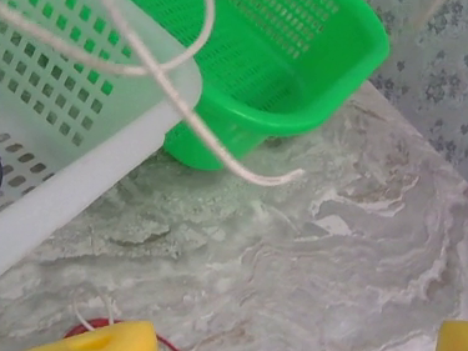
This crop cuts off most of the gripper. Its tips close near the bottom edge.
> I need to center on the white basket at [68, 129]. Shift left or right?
Left.
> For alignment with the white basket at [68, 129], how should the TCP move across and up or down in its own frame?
Left: 14.1 cm, down: 3.9 cm.
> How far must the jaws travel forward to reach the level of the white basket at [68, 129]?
Roughly 21.1 cm.
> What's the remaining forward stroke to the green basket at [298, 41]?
Roughly 43.0 cm.
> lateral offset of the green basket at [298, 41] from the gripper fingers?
Right: 0.3 cm.
